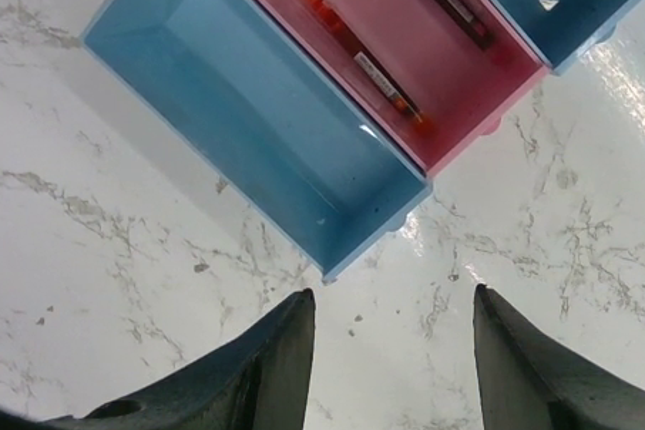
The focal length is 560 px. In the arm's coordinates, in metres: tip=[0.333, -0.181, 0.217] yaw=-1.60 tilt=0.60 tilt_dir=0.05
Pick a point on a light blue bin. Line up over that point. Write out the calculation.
Light blue bin: pixel (227, 79)
Where the gripper would land: (409, 193)
Offset right in the image ≈ -0.110 m
Offset up in the image ≈ 0.054 m
Image right, in the arm's axes = (cos(yaw), sin(yaw)) = (cos(-1.60), sin(-1.60)) = (-0.029, -1.000)
Image up, in the arm's axes = (-sin(yaw), cos(yaw)) = (1.000, -0.029)
Move = offset right × image right + offset up × image up = -0.110 × (-0.029, -1.000) + 0.054 × (1.000, -0.029) = (0.057, 0.108) m
New position = tip + move = (0.333, -0.181) + (0.057, 0.108) = (0.390, -0.073) m
Distance to move = √(0.057² + 0.108²) = 0.122 m
Lined up to begin with (within 0.02 m)? 0.122 ≥ 0.02, so no
